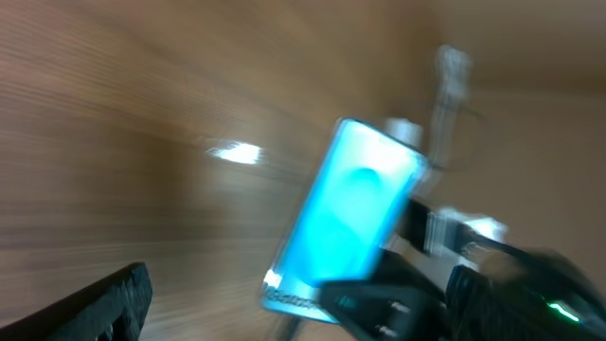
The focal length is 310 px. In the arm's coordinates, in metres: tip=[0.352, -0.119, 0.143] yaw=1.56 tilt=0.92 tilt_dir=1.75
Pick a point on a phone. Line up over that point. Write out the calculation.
Phone: pixel (373, 167)
Where the gripper would land: (95, 176)
Gap right in the picture ≈ 0.123 m
Gap up in the picture ≈ 0.001 m
Picture right, in the arm's axes = (cos(yaw), sin(yaw)) = (cos(1.56), sin(1.56)) = (0.011, 1.000)
Picture up, in the arm's axes = (-sin(yaw), cos(yaw)) = (-1.000, 0.011)
Move = gap right × picture right + gap up × picture up = 0.123 × (0.011, 1.000) + 0.001 × (-1.000, 0.011) = (0.000, 0.123) m
Goal = tip + move = (0.352, -0.119) + (0.000, 0.123) = (0.352, 0.004) m
Length of the move = √(0.000² + 0.123²) = 0.123 m
Lined up before moving (within 0.02 m)? 0.123 ≥ 0.02, so no
